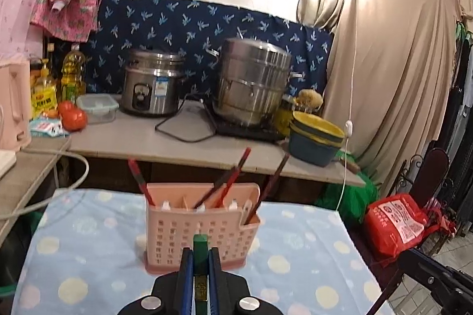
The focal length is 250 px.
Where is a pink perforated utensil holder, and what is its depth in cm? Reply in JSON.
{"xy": [171, 229], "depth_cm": 36.0}
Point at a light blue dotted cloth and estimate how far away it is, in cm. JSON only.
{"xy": [83, 265], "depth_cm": 39.3}
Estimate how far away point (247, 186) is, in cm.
42.3
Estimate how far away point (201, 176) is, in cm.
85.7
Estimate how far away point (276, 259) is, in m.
0.479
